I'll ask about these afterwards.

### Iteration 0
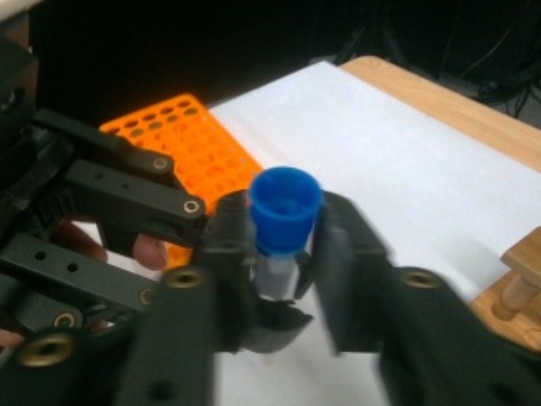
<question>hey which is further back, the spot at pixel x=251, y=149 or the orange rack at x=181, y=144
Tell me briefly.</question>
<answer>Probably the spot at pixel x=251, y=149.</answer>
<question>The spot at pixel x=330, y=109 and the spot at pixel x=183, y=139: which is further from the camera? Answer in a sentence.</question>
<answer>The more distant is the spot at pixel x=330, y=109.</answer>
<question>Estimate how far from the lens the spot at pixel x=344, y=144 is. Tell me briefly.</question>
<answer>About 44.3 centimetres from the camera.</answer>

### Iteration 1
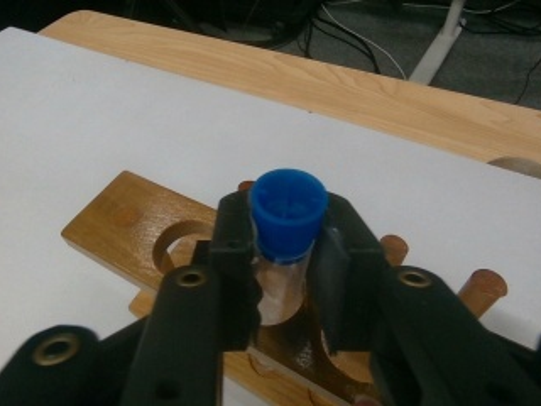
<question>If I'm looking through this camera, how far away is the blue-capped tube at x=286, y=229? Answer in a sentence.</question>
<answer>The depth is 8.0 centimetres.</answer>
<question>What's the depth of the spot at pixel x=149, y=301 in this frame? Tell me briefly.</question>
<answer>Somewhere near 18.2 centimetres.</answer>
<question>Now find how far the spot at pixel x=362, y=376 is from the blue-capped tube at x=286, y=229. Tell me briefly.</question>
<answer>About 3.5 centimetres apart.</answer>
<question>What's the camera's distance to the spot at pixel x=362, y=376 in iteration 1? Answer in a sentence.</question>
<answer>It's about 7.9 centimetres away.</answer>

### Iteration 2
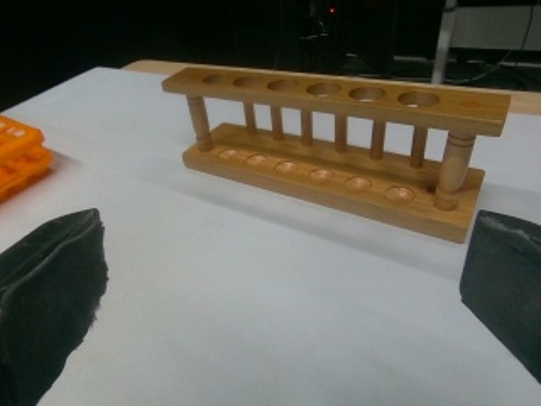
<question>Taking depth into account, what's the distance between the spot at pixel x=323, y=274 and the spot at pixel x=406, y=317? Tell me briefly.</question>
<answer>Around 5.2 centimetres.</answer>
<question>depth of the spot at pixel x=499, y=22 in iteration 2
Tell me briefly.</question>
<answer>About 142.9 centimetres.</answer>
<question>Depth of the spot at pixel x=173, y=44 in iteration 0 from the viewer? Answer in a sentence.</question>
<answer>I'd say 101.3 centimetres.</answer>
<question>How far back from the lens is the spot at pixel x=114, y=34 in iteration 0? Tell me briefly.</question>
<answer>Close to 88.0 centimetres.</answer>
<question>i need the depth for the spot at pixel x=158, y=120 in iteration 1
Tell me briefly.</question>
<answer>Somewhere near 29.5 centimetres.</answer>
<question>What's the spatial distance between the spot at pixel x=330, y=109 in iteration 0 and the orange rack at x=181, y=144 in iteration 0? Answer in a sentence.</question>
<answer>The distance is about 21.6 centimetres.</answer>
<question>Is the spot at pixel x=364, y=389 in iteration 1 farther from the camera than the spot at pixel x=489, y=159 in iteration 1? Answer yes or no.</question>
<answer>no</answer>
